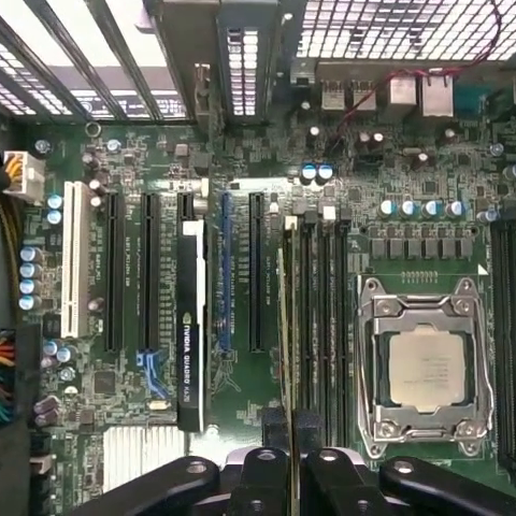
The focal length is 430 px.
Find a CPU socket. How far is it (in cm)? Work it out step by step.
Pixel: (425, 389)
Edge pixels: (421, 295), (426, 441)
Size in the image = √((426 - 421)² + (441 - 295)²) = 146 px
Actual size ≈ 8.3 cm
Depth = focal length · actual size / size in the image = 430 · 8.3 / 146 = 24.4 cm
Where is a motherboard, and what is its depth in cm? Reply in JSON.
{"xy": [300, 262], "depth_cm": 24.6}
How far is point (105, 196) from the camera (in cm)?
23.9
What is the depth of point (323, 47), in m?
0.208
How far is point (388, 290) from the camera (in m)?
0.248
